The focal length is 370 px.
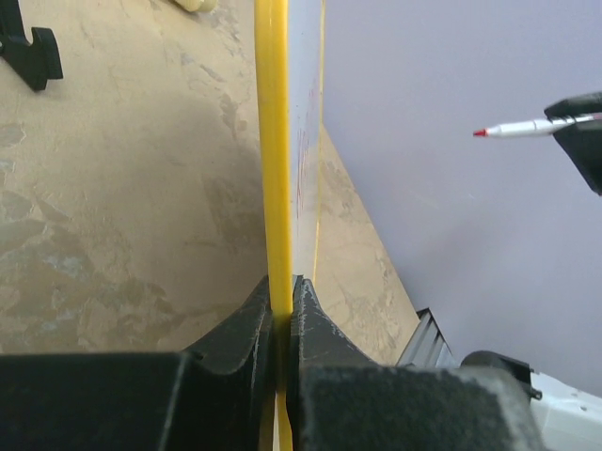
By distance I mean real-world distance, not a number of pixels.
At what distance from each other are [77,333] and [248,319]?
160mm

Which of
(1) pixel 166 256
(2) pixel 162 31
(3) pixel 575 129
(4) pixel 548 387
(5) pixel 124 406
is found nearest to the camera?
(5) pixel 124 406

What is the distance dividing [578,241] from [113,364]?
2.314 ft

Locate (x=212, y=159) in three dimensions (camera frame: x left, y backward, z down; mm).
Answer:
(98, -380, -72)

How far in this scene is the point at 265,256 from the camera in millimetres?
381

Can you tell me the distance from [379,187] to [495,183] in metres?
0.201

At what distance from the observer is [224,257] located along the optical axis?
0.331 meters

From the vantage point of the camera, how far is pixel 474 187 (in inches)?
24.87

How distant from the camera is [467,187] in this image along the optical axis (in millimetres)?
637

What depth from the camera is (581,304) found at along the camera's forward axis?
1.940ft

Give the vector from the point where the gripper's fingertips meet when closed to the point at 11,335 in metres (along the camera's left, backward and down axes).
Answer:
(0.142, -0.036, 0.030)

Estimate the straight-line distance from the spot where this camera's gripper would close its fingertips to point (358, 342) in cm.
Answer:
33.8

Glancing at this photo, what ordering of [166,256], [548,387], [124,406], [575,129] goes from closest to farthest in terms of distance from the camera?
[124,406] < [575,129] < [166,256] < [548,387]

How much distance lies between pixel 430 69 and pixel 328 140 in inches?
8.45

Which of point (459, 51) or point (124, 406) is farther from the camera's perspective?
point (459, 51)

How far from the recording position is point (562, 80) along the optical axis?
21.68 inches

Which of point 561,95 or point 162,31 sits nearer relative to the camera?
point 162,31

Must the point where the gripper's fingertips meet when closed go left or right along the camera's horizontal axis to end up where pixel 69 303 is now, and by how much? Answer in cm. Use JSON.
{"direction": "left", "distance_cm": 13.1}

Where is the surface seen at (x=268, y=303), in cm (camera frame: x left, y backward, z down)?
(1.2, -11.6, 2.4)

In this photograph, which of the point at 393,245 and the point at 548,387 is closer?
the point at 548,387

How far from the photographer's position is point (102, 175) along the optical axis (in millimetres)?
267

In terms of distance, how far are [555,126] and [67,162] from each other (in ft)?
1.016

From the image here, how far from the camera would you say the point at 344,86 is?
0.706 metres

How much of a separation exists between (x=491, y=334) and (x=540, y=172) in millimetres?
297

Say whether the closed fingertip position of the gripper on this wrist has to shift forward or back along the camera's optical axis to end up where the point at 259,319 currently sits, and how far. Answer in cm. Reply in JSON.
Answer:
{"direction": "back", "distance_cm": 4.5}

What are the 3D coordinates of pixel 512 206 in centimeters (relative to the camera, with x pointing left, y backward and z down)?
(-34.4, -61.0, -3.7)

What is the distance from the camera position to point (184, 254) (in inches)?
11.67
